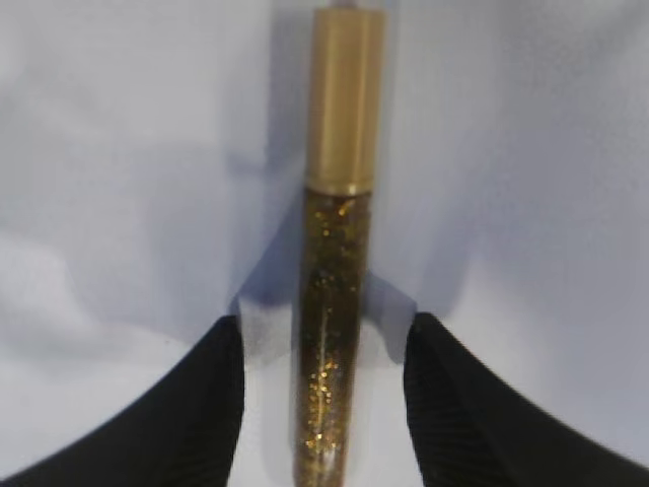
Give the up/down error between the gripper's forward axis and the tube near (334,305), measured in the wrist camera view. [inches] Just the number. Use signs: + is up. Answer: 0.5
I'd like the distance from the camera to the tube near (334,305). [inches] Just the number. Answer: 4.2
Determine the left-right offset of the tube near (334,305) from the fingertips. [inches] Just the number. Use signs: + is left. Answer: -0.1
